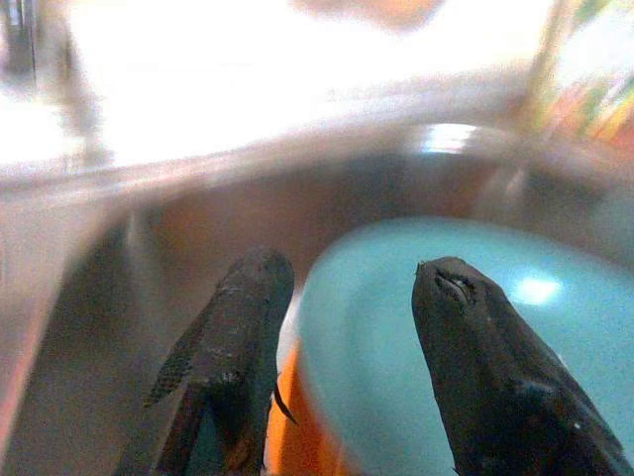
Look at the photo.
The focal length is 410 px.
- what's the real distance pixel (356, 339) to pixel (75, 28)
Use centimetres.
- roughly 30.3 centimeters
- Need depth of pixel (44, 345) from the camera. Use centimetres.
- 17.4 centimeters from the camera.
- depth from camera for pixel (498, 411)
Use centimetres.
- That's 6.2 centimeters.
